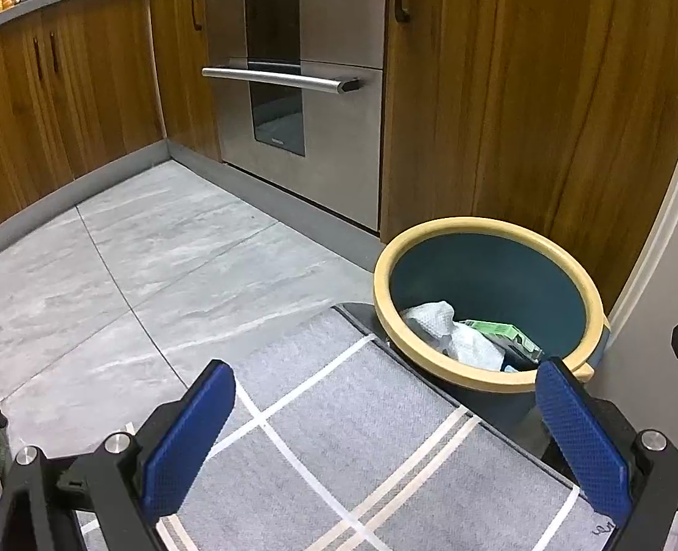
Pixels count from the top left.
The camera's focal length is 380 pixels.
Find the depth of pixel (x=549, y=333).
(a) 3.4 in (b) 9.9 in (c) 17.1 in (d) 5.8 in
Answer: c
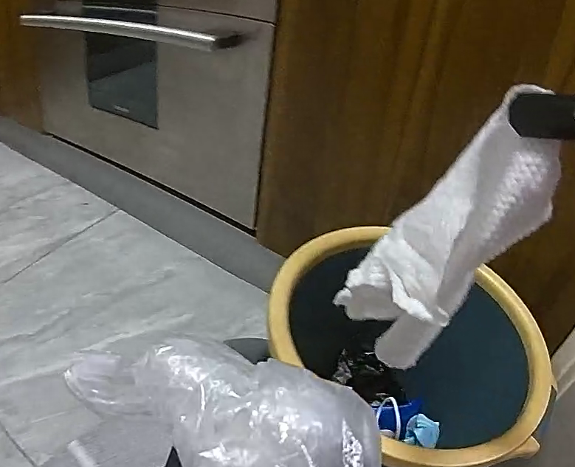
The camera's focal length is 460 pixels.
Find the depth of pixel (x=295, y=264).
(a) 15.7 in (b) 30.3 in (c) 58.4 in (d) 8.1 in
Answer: a
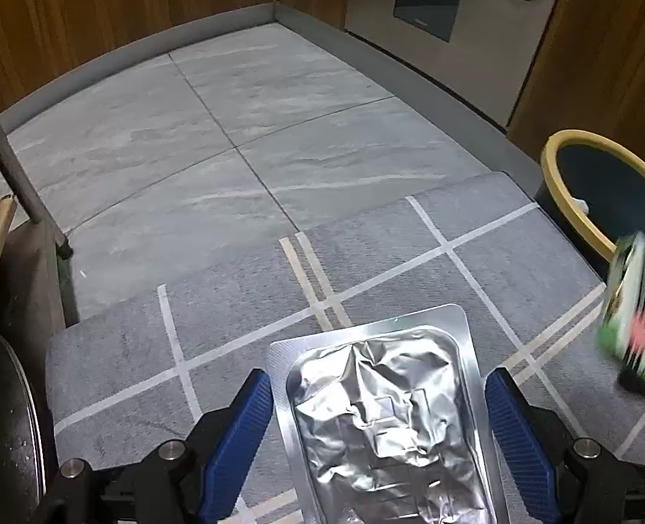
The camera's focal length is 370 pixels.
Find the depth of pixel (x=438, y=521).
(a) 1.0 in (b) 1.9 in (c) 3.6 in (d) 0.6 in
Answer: c
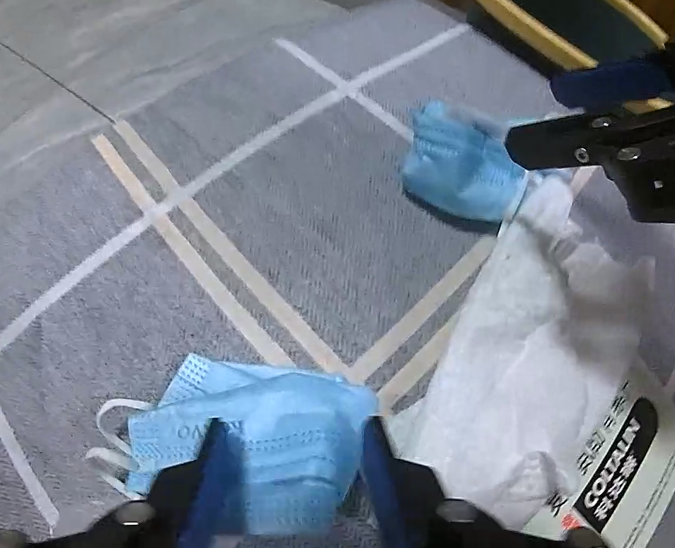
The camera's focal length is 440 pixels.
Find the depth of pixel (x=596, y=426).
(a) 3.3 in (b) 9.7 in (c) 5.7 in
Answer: c
